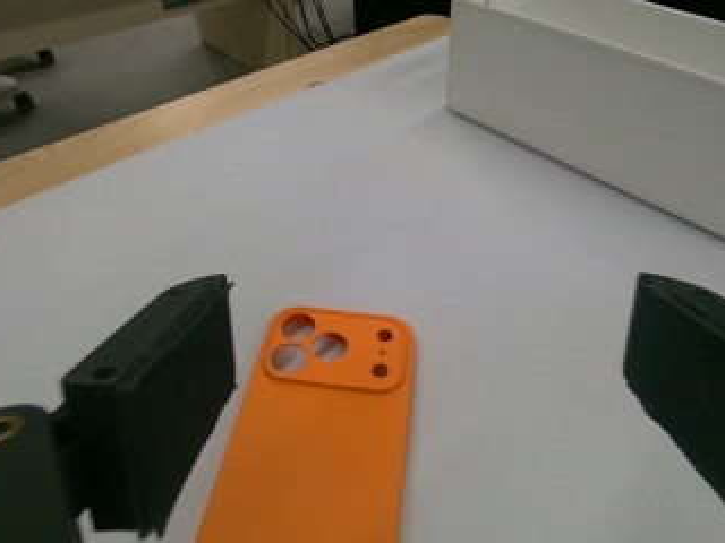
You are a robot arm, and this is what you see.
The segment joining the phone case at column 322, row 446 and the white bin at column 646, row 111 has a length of 27.7 centimeters.
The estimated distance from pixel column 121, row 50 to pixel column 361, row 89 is 186.4 centimeters.
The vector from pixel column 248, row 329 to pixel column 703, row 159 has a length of 28.8 centimeters.
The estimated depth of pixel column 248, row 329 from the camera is 26.4 centimeters.
